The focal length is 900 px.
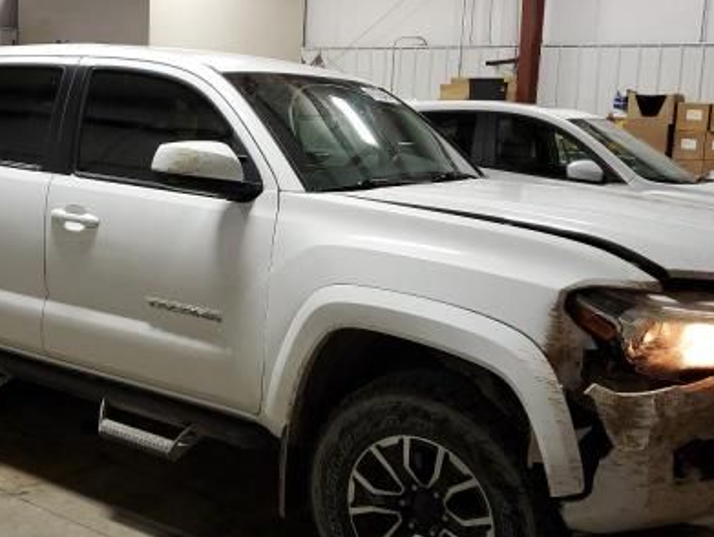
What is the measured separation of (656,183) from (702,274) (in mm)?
4046

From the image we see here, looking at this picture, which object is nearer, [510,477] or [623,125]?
[510,477]

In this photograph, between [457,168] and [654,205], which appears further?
[457,168]

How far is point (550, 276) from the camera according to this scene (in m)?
2.27

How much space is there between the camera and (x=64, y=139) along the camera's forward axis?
323 cm

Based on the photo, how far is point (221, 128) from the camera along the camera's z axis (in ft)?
9.80

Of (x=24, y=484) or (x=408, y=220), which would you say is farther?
(x=24, y=484)

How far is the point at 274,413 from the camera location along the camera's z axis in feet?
8.99

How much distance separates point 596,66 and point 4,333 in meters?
8.31

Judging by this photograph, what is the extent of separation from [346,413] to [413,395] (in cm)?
23

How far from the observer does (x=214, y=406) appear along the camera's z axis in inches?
115

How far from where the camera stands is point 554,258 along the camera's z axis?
231 centimetres

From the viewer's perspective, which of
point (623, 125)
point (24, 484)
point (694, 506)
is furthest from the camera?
point (623, 125)

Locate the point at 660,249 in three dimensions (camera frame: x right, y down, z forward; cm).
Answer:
(79, -5, 240)

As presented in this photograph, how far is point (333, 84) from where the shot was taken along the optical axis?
11.7ft

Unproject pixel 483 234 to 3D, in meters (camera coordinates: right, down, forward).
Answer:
(0.33, -0.09, 2.42)

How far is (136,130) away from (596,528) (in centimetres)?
198

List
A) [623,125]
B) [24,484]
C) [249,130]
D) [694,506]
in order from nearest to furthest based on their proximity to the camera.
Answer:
[694,506] → [249,130] → [24,484] → [623,125]

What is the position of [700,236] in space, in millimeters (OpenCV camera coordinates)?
(947, -89, 2567)

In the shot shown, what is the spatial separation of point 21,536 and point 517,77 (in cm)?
839

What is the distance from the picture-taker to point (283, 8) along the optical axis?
460 inches

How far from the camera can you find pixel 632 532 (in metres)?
2.33

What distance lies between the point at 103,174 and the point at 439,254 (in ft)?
4.43
